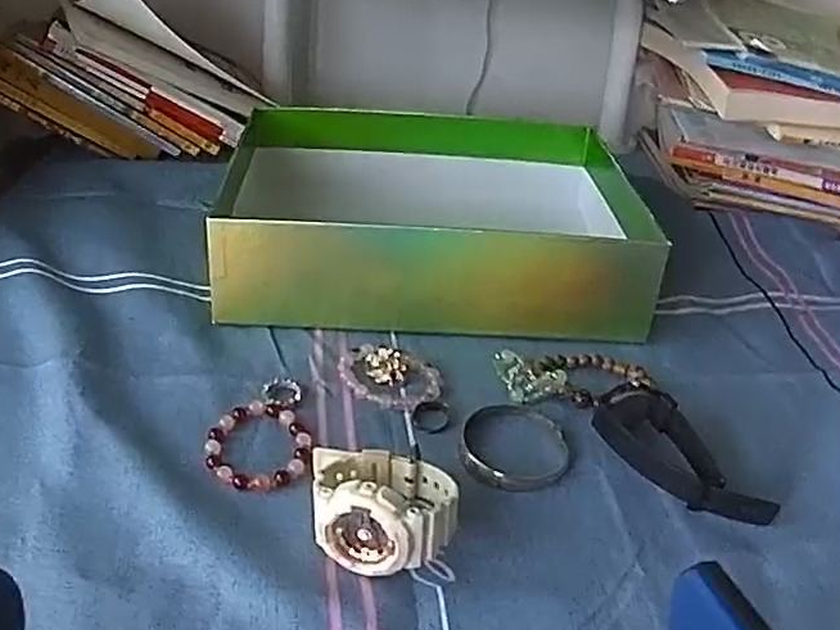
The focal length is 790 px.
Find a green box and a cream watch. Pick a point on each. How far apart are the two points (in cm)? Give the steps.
Green box: at (330, 255), depth: about 45.1 cm
Cream watch: at (380, 511), depth: about 31.2 cm
Difference across the image: about 12.0 cm
Depth difference = 45.1 - 31.2 = 13.9 cm
Distance = sqrt(difference across the image^2 + depth difference^2) = sqrt(12.0^2 + 13.9^2) = 18.4 cm
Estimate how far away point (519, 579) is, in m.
0.330
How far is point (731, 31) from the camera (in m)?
0.569
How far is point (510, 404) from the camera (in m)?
0.428
